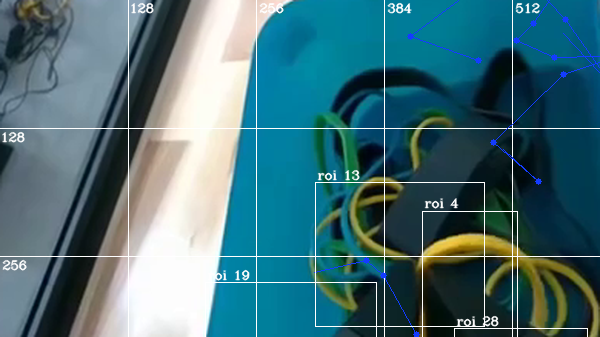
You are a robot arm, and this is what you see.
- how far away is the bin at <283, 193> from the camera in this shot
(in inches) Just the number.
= 7.7
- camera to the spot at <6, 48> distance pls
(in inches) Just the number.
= 112.8
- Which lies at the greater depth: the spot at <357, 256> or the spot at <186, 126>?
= spot at <186, 126>
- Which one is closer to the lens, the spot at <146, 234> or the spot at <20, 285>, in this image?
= spot at <146, 234>
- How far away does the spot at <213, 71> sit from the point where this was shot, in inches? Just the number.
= 13.1
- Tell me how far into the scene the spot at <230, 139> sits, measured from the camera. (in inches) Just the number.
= 11.8
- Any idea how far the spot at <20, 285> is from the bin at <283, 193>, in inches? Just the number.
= 84.6
